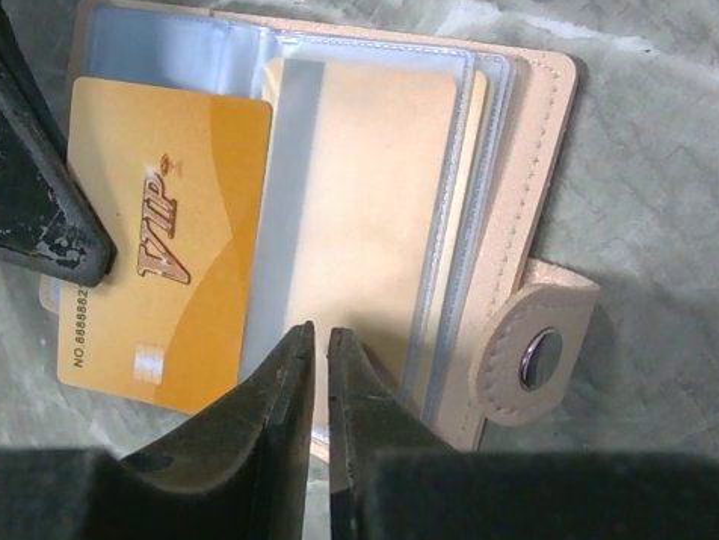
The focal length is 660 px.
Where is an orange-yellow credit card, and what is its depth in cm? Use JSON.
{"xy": [166, 148], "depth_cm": 16.8}
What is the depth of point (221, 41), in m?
0.170
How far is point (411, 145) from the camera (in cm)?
14.2
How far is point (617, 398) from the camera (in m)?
0.128
